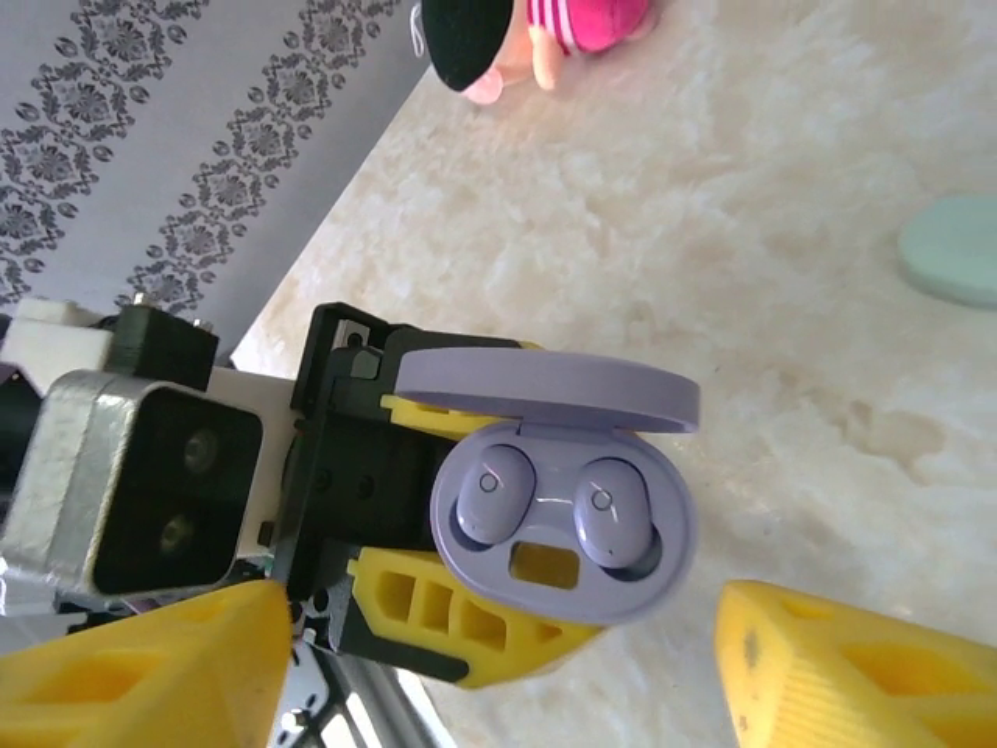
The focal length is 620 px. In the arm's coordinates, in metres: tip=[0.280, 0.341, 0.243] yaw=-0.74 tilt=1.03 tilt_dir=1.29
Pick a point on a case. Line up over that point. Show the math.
Case: pixel (546, 569)
Spot straight below the gripper: (610, 621)
Error right in the image: about -0.013 m
Error up in the image: about 0.011 m
Image right, in the arm's axes = (cos(yaw), sin(yaw)) = (cos(-0.74), sin(-0.74)) = (0.738, -0.674)
Image up, in the arm's axes = (-sin(yaw), cos(yaw)) = (0.674, 0.738)
Move = error right * image right + error up * image up = -0.013 * (0.738, -0.674) + 0.011 * (0.674, 0.738) = (-0.002, 0.017) m
Target = tip + move = (0.280, 0.341) + (-0.002, 0.017) = (0.278, 0.358) m
Length of the move = sqrt((-0.002)^2 + 0.017^2) = 0.017 m
Lined up already (within 0.02 m)? 0.017 < 0.02, so yes
